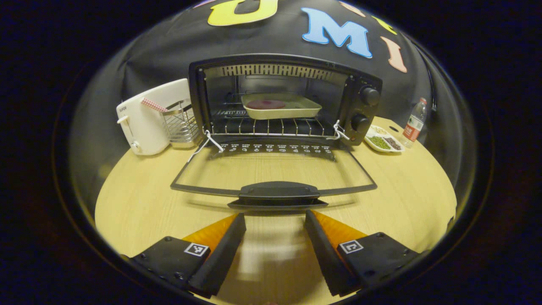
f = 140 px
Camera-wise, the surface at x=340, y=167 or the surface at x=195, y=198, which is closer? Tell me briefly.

The surface at x=195, y=198, it seems.

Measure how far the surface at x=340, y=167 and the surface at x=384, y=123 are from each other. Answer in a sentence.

They're about 51.7 cm apart.

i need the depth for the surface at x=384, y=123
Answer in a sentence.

Its depth is about 46.3 cm.

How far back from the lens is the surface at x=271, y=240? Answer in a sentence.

The camera is 13.3 cm from the surface at x=271, y=240.

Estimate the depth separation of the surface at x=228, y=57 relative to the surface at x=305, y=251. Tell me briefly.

2.7 cm.

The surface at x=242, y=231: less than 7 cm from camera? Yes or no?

no

